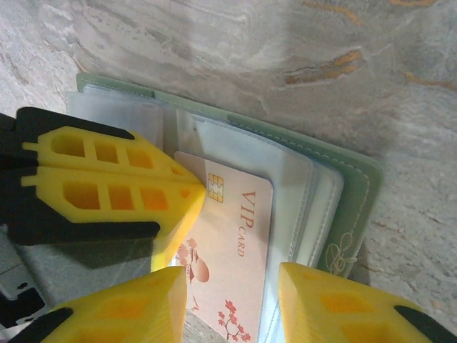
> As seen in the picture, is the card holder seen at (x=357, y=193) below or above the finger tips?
above
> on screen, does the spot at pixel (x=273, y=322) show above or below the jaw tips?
below
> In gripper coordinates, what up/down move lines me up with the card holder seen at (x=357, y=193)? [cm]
up: 2.8
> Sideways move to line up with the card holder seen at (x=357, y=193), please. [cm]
right: 3.9
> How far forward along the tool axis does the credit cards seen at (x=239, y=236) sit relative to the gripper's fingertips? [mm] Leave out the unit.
22
